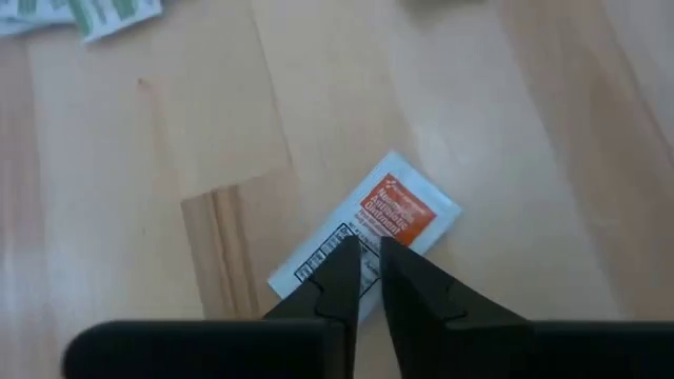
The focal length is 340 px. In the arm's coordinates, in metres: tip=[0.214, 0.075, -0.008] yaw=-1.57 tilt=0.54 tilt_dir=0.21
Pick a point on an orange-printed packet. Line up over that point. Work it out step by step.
Orange-printed packet: pixel (396, 206)
Going straight down, the gripper lands at: (371, 246)
Gap right in the image: about 0.009 m
Gap up in the image: about 0.014 m
Image right, in the arm's axes = (cos(yaw), sin(yaw)) = (cos(-1.57), sin(-1.57)) = (0.001, -1.000)
Image up, in the arm's axes = (-sin(yaw), cos(yaw)) = (1.000, 0.001)
Move = gap right * image right + gap up * image up = 0.009 * (0.001, -1.000) + 0.014 * (1.000, 0.001) = (0.014, -0.009) m
Goal = tip + move = (0.214, 0.075) + (0.014, -0.009) = (0.228, 0.066) m
Length of the move = sqrt(0.014^2 + (-0.009)^2) = 0.017 m
Lined up before moving (within 0.02 m)? 0.017 < 0.02, so yes
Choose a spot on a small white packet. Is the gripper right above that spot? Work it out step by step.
Small white packet: pixel (103, 16)
Going straight down, the gripper lands at: (371, 246)
Gap right in the image: about -0.109 m
Gap up in the image: about 0.093 m
Image right, in the arm's axes = (cos(yaw), sin(yaw)) = (cos(-1.57), sin(-1.57)) = (0.001, -1.000)
Image up, in the arm's axes = (-sin(yaw), cos(yaw)) = (1.000, 0.001)
Move = gap right * image right + gap up * image up = -0.109 * (0.001, -1.000) + 0.093 * (1.000, 0.001) = (0.093, 0.109) m
Goal = tip + move = (0.214, 0.075) + (0.093, 0.109) = (0.307, 0.184) m
Length of the move = sqrt(0.093^2 + 0.109^2) = 0.143 m
Lined up (within 0.02 m)? 0.143 >= 0.02, so no
